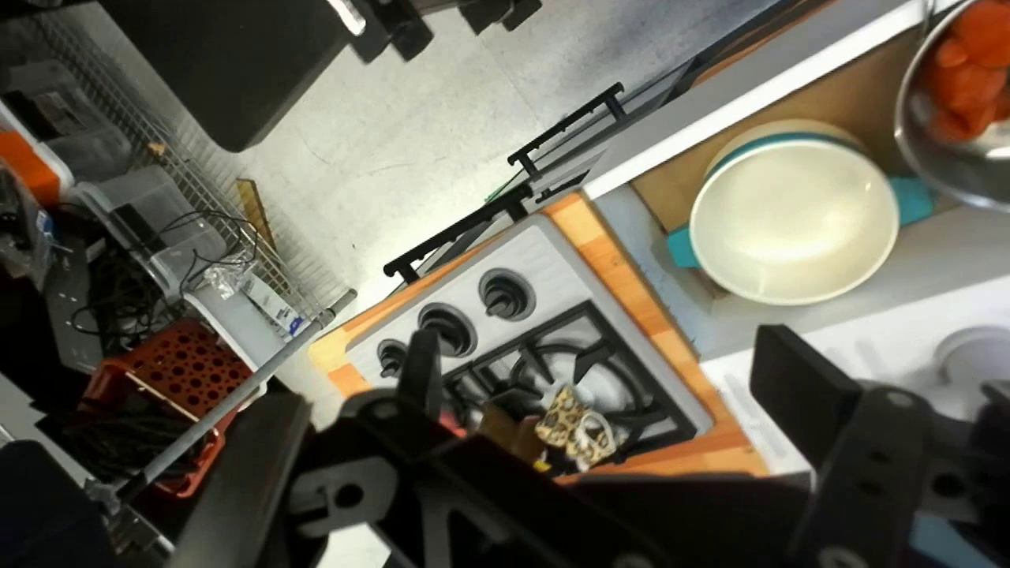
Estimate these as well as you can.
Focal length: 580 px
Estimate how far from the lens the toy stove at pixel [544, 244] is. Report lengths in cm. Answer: 42.9 cm
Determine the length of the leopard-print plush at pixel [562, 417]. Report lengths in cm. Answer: 6.0 cm
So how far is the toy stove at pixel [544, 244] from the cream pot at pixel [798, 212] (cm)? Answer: 19.1 cm
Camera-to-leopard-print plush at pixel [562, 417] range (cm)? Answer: 46.4 cm
